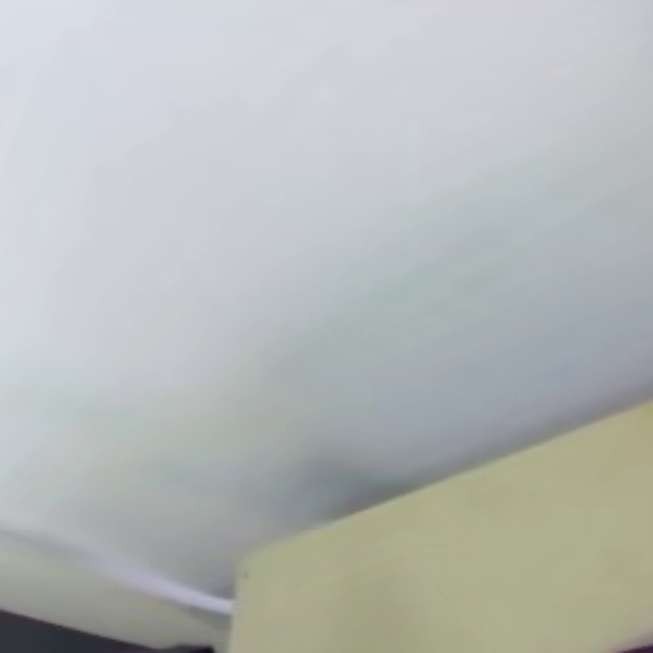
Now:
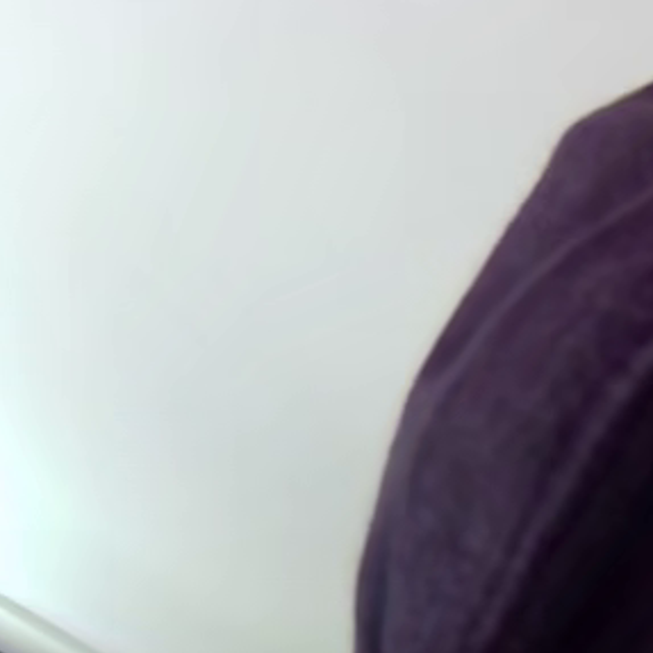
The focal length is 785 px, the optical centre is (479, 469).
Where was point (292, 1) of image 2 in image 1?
out of view
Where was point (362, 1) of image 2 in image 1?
out of view
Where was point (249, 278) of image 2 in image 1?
out of view
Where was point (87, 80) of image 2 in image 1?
out of view
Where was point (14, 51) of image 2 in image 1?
out of view
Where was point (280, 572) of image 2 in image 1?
[44, 268]
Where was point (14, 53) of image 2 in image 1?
out of view
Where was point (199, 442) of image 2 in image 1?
out of view
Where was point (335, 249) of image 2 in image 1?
out of view
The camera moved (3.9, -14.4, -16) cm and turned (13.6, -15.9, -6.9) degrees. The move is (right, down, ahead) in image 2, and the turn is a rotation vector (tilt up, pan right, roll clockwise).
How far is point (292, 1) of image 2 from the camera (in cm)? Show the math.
In image 1: out of view, so can't triangulate
Depth ≈ 27.8 cm
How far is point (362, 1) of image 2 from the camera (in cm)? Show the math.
In image 1: out of view, so can't triangulate
Depth ≈ 27.2 cm
